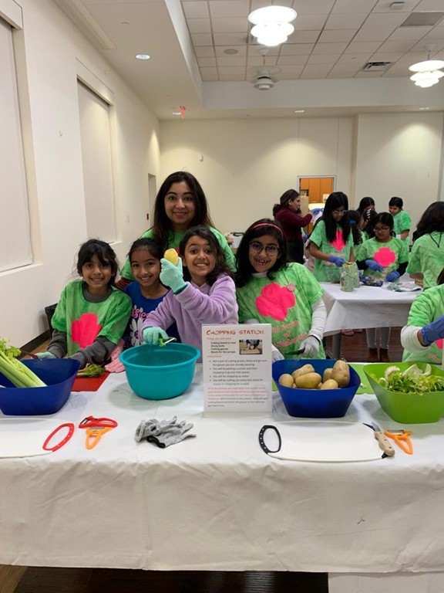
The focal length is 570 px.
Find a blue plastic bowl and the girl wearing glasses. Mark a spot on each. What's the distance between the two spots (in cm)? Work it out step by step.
Blue plastic bowl: at (314, 396), depth ≈ 193.1 cm
Girl wearing glasses: at (383, 268), depth ≈ 477.7 cm
Offset in the image plane ≈ 118.7 cm
Depth offset = 477.7 - 193.1 = 284.6 cm
Distance = √(offset in the image plane² + depth offset²) = √(118.7² + 284.6²) = 308.4 cm
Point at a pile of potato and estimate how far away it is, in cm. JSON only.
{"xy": [316, 379], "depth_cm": 196.6}
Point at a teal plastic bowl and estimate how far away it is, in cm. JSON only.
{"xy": [159, 369], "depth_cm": 211.0}
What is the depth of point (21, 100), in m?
4.05
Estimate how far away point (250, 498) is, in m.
1.75
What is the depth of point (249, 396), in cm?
202.5
